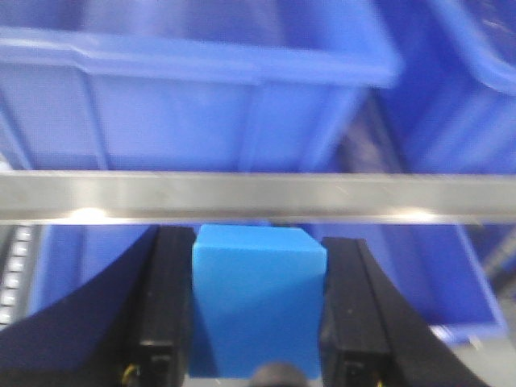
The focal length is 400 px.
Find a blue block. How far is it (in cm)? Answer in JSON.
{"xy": [258, 310], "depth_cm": 10.4}
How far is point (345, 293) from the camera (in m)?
0.089
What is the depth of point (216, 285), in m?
0.101
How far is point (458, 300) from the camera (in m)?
0.904
